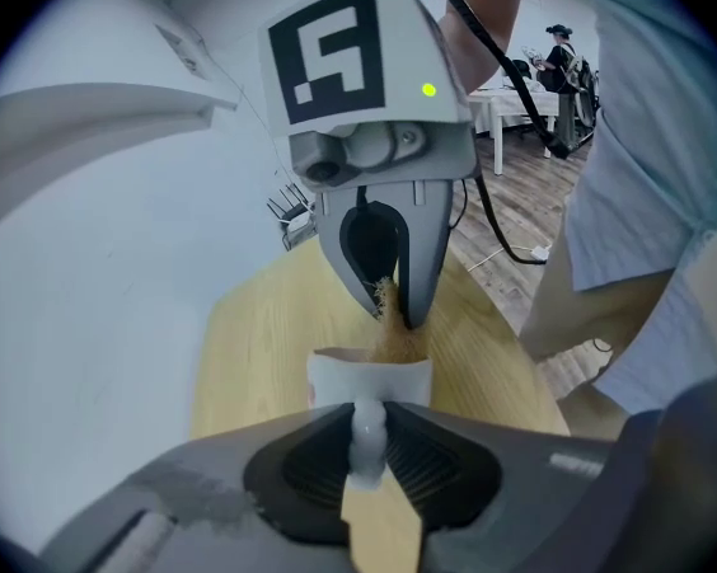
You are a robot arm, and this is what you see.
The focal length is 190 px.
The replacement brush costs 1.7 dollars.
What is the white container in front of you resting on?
A table
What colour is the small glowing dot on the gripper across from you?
Yellow-green
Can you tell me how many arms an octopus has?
An octopus has eight arms.
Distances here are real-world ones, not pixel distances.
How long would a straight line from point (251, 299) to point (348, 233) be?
approximately 40.4 cm
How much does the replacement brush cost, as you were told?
1.7 dollars
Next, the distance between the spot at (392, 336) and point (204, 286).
approximately 65.7 cm
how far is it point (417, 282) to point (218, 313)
approximately 59.2 cm
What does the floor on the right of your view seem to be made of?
Wood or wood-look planks
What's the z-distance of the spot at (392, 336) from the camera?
approximately 12.9 cm
